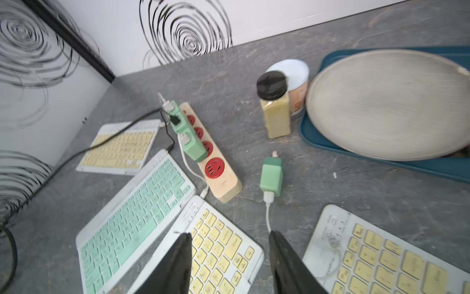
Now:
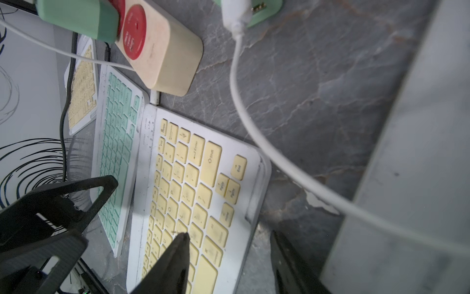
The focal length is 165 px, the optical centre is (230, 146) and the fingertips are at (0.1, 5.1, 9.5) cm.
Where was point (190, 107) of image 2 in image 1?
[226, 210]
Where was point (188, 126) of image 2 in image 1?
[223, 220]
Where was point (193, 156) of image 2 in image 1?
[223, 238]
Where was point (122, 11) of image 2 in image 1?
[209, 152]
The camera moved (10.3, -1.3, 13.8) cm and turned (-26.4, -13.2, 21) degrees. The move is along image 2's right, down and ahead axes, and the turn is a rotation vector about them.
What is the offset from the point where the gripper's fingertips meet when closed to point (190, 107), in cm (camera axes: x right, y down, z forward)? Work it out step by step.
Same point in image 1: (226, 210)
Lens distortion: small
With the camera's turn undone = (226, 210) rotated by (26.4, 13.2, -21) degrees = (272, 123)
Parallax in x = 272 − 190 = 82 px
Pixels from centre = 272 − 230 = 42 px
Depth = (focal length × move right − pixels from centre × move ahead) / parallax = (165 × 10.3 − 42 × 13.8) / 82 = (1699.5 − 579.6) / 82 = 1119.9 / 82 = 13.7 cm
Right of the camera ≈ -3.3 cm
Down from the camera ≈ -3.0 cm
Offset = (right, down, depth) − fingertips = (-3.3, -3.0, 13.7) − (0.1, 5.1, 9.5) = (-3.4, -8.1, 4.2) cm
If I closed now, would that point be between the fingertips? no
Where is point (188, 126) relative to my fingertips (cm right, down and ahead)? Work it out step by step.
Same point in image 1: (223, 220)
Lens distortion: small
With the camera's turn undone = (223, 220) rotated by (26.4, 13.2, -21) degrees = (272, 133)
Parallax in x = 272 − 188 = 84 px
Pixels from centre = 272 − 230 = 42 px
Depth = (focal length × move right − pixels from centre × move ahead) / parallax = (165 × 10.3 − 42 × 13.8) / 84 = (1699.5 − 579.6) / 84 = 1119.9 / 84 = 13.3 cm
Right of the camera = (x − centre x) × depth / focal length = (188 − 230) × 13.3 / 165 = -3.4 cm
Down from the camera = (y − centre y) × depth / focal length = (126 − 146) × 13.3 / 165 = -1.6 cm
Offset = (right, down, depth) − fingertips = (-3.4, -1.6, 13.3) − (0.1, 5.1, 9.5) = (-3.5, -6.7, 3.8) cm
If I closed now, would that point be between the fingertips? no
